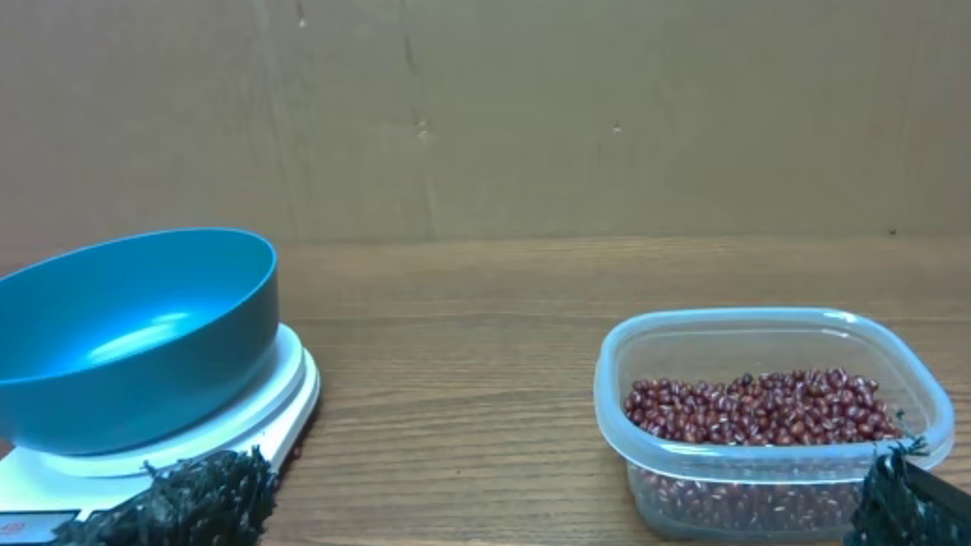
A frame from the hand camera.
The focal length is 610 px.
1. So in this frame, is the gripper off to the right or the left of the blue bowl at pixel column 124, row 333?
Right
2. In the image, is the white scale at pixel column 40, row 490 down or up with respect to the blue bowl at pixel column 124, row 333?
Down
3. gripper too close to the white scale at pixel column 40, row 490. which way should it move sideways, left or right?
Right
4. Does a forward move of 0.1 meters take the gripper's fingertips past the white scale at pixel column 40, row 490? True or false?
False
